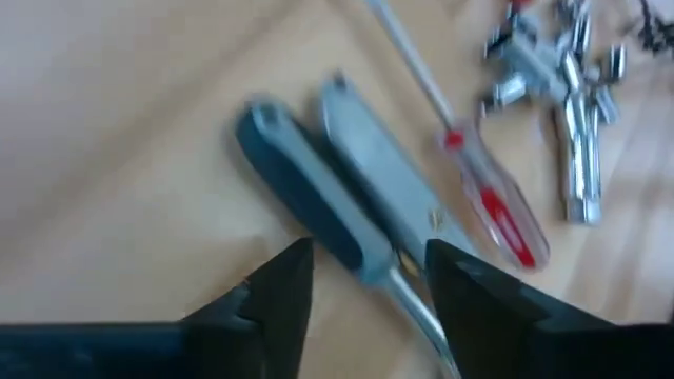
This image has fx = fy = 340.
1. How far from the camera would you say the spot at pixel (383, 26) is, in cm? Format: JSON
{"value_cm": 16.9}
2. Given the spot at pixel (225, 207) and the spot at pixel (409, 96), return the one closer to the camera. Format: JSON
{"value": "spot at pixel (225, 207)"}
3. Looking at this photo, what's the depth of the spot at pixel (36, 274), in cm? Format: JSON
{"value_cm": 9.9}
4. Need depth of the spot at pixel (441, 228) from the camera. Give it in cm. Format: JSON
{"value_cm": 15.2}
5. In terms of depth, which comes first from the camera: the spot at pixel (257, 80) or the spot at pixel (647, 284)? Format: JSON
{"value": "spot at pixel (257, 80)"}
